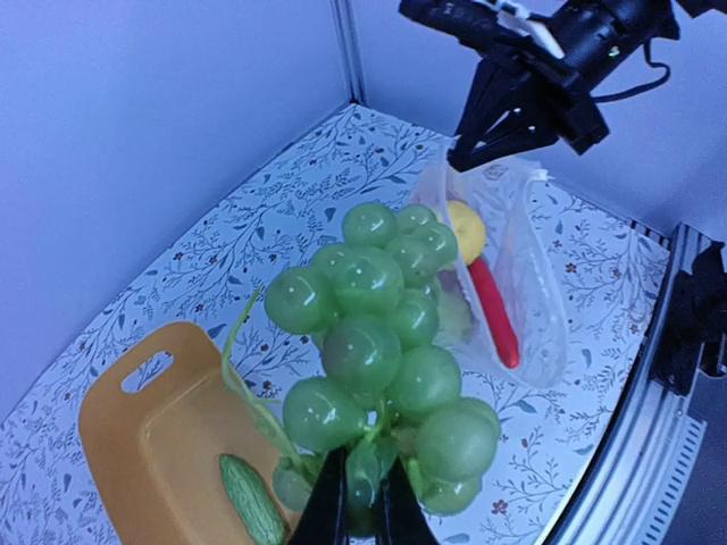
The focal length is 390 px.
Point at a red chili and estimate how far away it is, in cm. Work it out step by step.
Position in the image: (493, 305)
Opposite edges: (476, 258), (514, 367)
Apparent size = √((514 - 476)² + (367 - 258)²) = 115 px
Actual size ≈ 10.2 cm
Distance from the camera = focal length · actual size / apparent size = 390 · 10.2 / 115 = 34.6 cm
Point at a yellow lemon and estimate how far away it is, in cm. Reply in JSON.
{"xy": [468, 226], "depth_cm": 31.3}
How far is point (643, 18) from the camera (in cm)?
16.6
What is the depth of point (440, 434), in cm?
7.9
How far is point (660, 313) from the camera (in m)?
0.439
